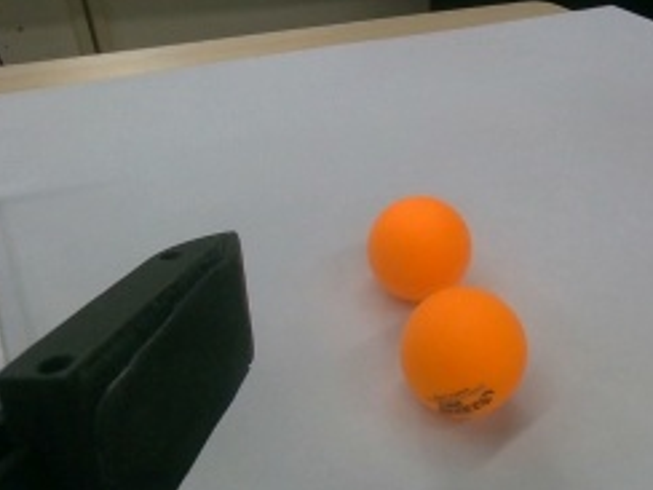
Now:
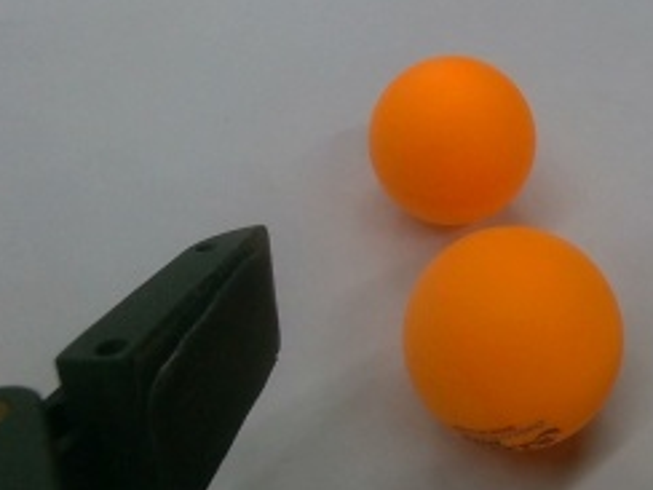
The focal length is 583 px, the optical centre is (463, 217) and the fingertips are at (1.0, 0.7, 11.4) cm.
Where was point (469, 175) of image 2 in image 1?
[431, 263]
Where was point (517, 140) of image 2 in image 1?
[460, 242]
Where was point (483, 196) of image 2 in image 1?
[440, 276]
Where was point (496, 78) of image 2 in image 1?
[445, 207]
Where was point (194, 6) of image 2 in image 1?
[228, 168]
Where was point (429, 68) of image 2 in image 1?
[402, 202]
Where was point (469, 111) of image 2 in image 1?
[427, 225]
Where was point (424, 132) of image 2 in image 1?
[402, 239]
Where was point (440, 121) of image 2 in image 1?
[411, 232]
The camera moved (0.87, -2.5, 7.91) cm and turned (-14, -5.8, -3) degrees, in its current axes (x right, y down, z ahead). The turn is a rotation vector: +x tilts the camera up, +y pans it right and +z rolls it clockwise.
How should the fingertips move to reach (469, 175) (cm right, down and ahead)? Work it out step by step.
Same point in image 1: (431, 263)
Lens distortion: small
Corrected for the turn = (431, 263) rotated by (14, 5.8, 3) degrees = (492, 119)
Disparity in y = 119 - 175 = -56 px
Pixels from centre = 119 - 217 = -98 px
Depth = (focal length * move down - pixels from centre * move ahead) / disparity = (583 * (-2.5) - (-98) * 7.91) / (-56) = (-1457.5 - (-775.18)) / (-56) = -682.32 / (-56) = 12.2 cm
Right of the camera = (x - centre x) * depth / focal length = (469 - 463) * 12.2 / 583 = 0.1 cm
Down from the camera = (y - centre y) * depth / focal length = (175 - 217) * 12.2 / 583 = -0.9 cm
Offset = (right, down, depth) - fingertips = (0.1, -0.9, 12.2) - (1.0, 0.7, 11.4) = (-0.9, -1.6, 0.8) cm
Between the fingers? maybe
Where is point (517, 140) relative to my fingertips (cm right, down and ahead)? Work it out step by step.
Same point in image 1: (460, 242)
Lens distortion: small
Corrected for the turn = (460, 242) rotated by (14, 5.8, 3) degrees = (522, 99)
Disparity in y = 99 - 140 = -41 px
Pixels from centre = 99 - 217 = -118 px
Depth = (focal length * move down - pixels from centre * move ahead) / disparity = (583 * (-2.5) - (-118) * 7.91) / (-41) = (-1457.5 - (-933.38)) / (-41) = -524.12 / (-41) = 12.8 cm
Right of the camera = (x - centre x) * depth / focal length = (517 - 463) * 12.8 / 583 = 1.2 cm
Down from the camera = (y - centre y) * depth / focal length = (140 - 217) * 12.8 / 583 = -1.7 cm
Offset = (right, down, depth) - fingertips = (1.2, -1.7, 12.8) - (1.0, 0.7, 11.4) = (0.2, -2.4, 1.4) cm
Between the fingers? no
